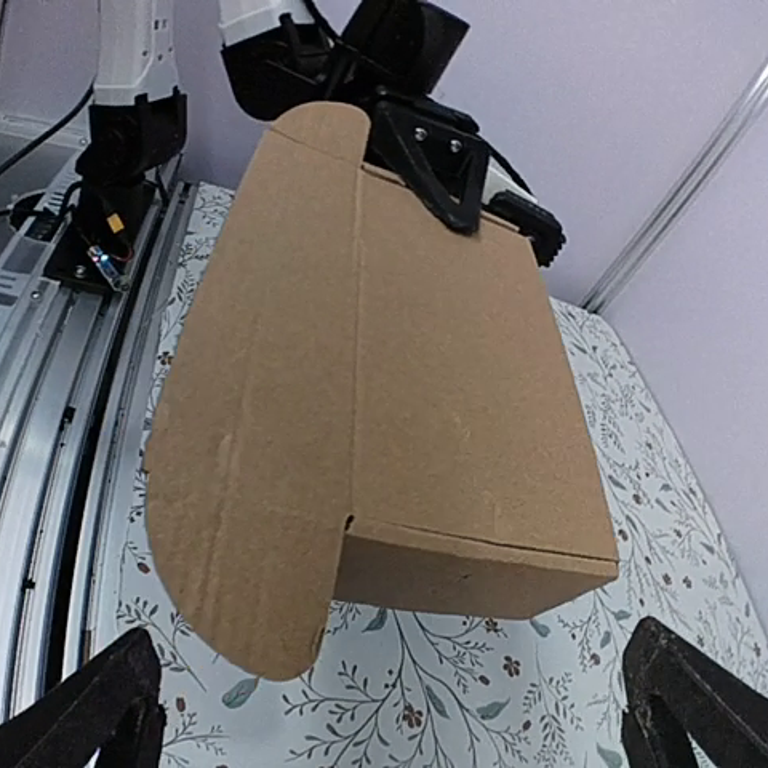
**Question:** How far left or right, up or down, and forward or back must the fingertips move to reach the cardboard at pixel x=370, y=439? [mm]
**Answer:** 5 to the left, 15 up, 58 forward

